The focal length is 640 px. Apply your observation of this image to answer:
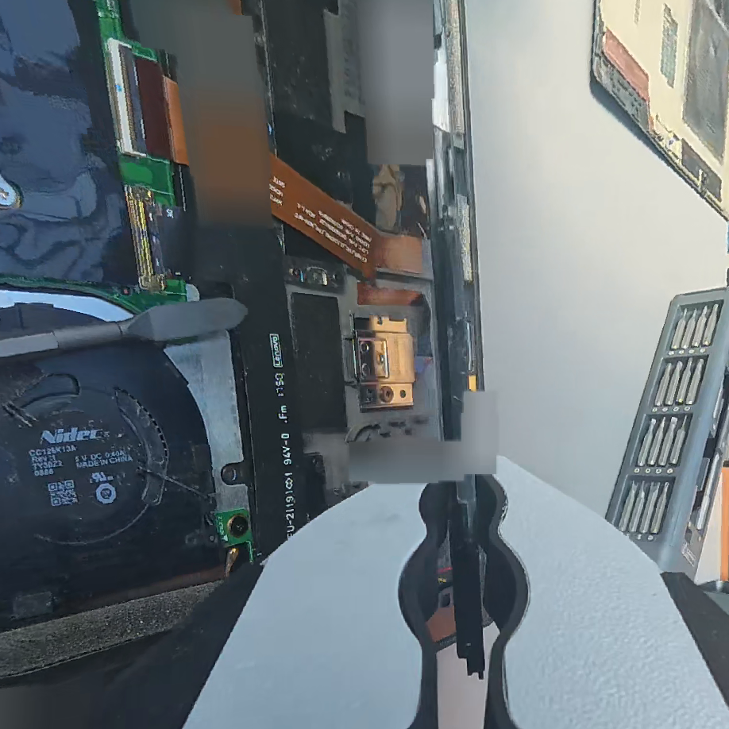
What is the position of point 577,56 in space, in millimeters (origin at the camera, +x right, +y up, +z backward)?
(97, 129, -305)

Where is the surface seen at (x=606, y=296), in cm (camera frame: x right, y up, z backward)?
(12.0, 3.1, -31.2)

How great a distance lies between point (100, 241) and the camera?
0.151 metres

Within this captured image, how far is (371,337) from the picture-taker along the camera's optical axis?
201 millimetres

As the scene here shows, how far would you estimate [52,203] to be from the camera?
14.6 cm

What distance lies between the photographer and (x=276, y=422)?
0.173 meters

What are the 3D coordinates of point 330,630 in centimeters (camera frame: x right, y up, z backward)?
(-0.4, -3.5, -8.0)

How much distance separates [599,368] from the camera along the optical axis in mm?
305

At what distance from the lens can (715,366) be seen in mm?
309

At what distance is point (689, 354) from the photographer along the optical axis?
0.324m

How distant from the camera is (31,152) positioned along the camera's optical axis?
145 millimetres

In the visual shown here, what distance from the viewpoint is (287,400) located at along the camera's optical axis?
176 mm
